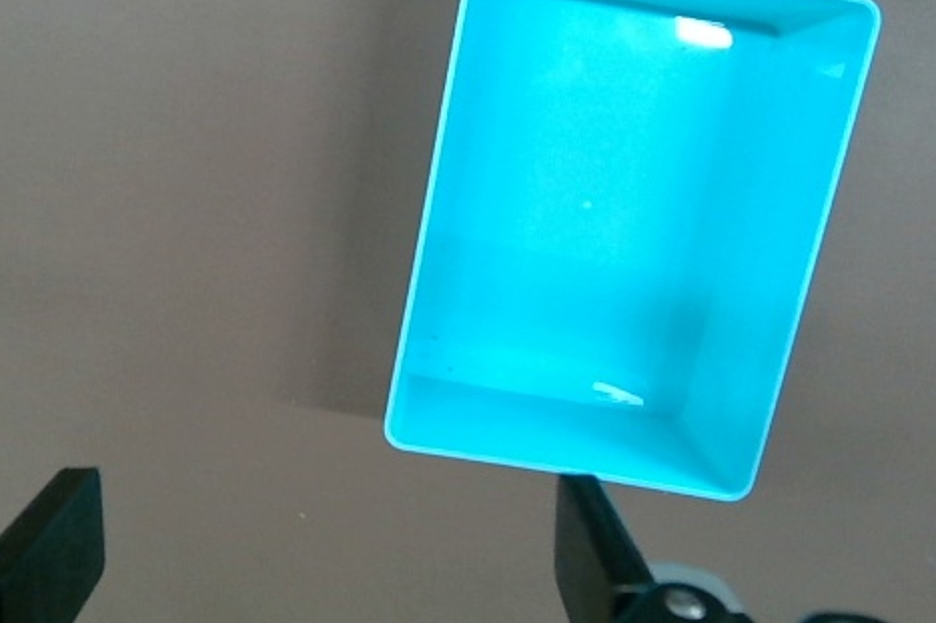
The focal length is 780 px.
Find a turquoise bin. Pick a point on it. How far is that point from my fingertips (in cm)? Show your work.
Where the fingertips would meet: at (336, 491), depth ≈ 16.4 cm
Turquoise bin: at (648, 115), depth ≈ 55.5 cm
Ahead = object depth − fingertip depth = 55.5 − 16.4 = 39.1 cm
Right of the fingertips ≈ 19.8 cm
Down from the fingertips ≈ -12.7 cm
Total distance = √(ahead² + right² + down²) = √(39.1² + 19.8² + (-12.7)²) = 45.6 cm
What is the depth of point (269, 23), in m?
0.55
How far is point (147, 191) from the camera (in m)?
0.57
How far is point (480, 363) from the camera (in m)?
0.59
